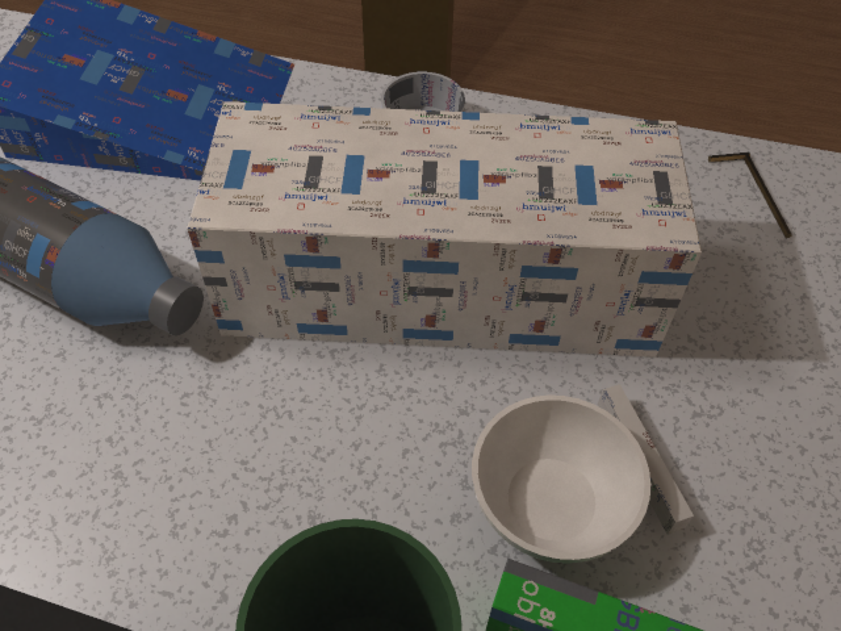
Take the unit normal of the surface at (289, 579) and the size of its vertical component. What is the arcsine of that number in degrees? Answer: 0
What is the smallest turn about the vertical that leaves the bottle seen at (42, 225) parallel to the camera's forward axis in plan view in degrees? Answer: 61
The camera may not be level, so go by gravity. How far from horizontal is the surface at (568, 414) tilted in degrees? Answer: 73
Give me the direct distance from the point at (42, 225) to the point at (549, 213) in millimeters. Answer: 275
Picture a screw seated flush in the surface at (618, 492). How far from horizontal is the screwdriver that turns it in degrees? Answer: 36
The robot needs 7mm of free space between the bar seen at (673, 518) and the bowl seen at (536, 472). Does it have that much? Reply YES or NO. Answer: YES
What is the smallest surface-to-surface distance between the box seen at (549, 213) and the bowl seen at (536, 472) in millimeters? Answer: 50
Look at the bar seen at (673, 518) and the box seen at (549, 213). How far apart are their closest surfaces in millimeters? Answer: 29
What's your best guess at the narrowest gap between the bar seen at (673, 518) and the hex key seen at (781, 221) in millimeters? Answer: 176
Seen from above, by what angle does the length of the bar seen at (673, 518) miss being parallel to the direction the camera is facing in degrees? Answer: 20
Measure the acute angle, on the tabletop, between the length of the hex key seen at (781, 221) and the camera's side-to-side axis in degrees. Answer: 82
